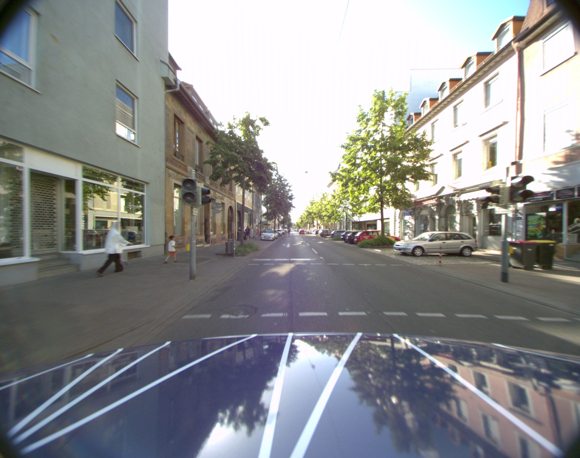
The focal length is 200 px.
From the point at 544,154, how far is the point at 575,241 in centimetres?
441

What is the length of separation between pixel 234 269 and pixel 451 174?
18087 millimetres

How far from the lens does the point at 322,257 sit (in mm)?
11776

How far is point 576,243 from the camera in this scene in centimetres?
1115

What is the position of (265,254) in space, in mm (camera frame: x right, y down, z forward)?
(-1685, 1541, 13304)

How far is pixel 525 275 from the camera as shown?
743cm

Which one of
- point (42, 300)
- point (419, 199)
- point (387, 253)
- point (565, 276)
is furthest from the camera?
point (419, 199)

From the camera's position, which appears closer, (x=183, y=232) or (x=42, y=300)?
(x=42, y=300)

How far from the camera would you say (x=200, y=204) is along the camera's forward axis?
5.91 m

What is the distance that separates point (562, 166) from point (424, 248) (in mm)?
6769

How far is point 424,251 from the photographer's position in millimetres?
11255

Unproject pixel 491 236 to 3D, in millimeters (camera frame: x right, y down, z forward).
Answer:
(15272, 425, 15515)

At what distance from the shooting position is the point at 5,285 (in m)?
4.47

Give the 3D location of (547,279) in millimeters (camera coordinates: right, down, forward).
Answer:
(8512, 1597, 6763)

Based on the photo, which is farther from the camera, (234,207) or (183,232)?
(234,207)

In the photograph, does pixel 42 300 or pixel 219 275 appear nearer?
pixel 42 300

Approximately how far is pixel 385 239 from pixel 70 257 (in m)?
17.9

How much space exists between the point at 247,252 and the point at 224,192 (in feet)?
32.0

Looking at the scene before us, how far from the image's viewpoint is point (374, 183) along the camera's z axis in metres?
18.3

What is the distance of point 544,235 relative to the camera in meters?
10.3

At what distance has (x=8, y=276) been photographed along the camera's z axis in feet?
14.8

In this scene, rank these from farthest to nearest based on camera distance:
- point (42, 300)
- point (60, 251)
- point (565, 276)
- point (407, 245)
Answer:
point (407, 245)
point (565, 276)
point (60, 251)
point (42, 300)

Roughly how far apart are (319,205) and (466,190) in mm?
39458
